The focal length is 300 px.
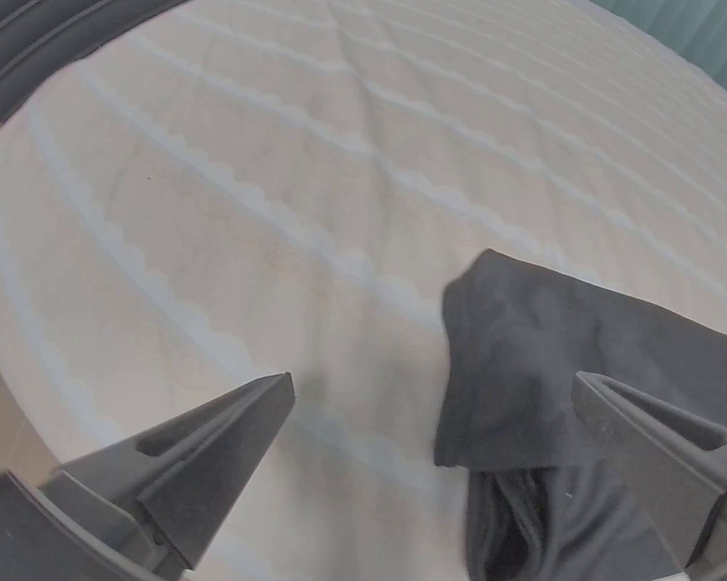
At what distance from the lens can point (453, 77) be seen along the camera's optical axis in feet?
0.821

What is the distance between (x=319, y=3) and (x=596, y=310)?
1.592ft

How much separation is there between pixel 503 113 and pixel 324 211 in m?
0.198

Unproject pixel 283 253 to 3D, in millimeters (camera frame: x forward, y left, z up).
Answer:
(175, 46, 20)

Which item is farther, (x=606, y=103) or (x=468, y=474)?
(x=606, y=103)

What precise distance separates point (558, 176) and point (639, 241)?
0.092 metres

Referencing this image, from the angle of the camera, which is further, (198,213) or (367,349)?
(198,213)

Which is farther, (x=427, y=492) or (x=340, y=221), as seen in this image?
(x=340, y=221)

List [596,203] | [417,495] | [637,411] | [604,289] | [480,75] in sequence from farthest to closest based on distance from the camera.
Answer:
[480,75] > [596,203] > [604,289] > [417,495] > [637,411]

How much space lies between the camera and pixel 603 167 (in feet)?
0.710

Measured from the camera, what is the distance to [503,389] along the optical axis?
132mm

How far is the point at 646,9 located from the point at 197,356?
1708 mm

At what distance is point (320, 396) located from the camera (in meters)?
0.148

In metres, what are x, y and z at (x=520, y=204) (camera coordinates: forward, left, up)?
(0.195, -0.113, 0.060)

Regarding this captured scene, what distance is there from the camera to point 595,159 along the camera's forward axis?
21.9 cm

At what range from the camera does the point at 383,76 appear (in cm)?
24.3

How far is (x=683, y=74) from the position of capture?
39.2 centimetres

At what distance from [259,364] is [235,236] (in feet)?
0.248

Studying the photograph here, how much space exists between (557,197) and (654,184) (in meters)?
0.156

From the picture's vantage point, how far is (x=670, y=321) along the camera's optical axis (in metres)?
0.148

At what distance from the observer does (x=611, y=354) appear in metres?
0.137

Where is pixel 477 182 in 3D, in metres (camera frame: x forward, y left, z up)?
(0.200, -0.081, 0.077)

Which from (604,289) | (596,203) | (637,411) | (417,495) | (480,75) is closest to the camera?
(637,411)
